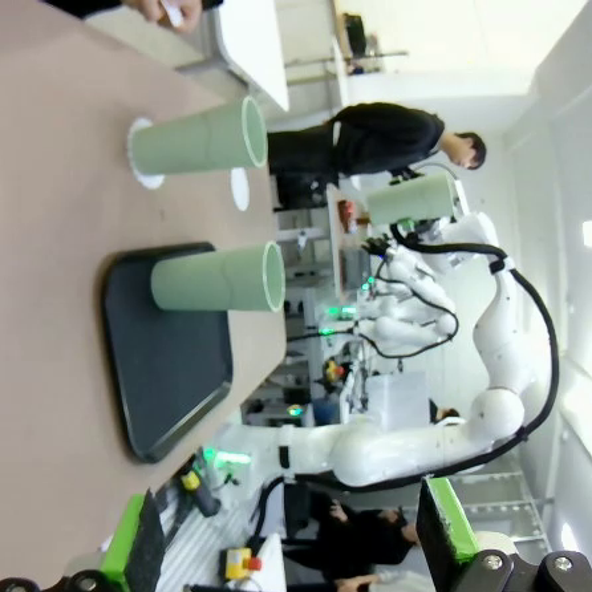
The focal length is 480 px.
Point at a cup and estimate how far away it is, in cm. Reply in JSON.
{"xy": [244, 278], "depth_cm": 56.8}
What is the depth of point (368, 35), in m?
4.276
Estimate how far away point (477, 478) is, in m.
4.611
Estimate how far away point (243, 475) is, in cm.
110.7
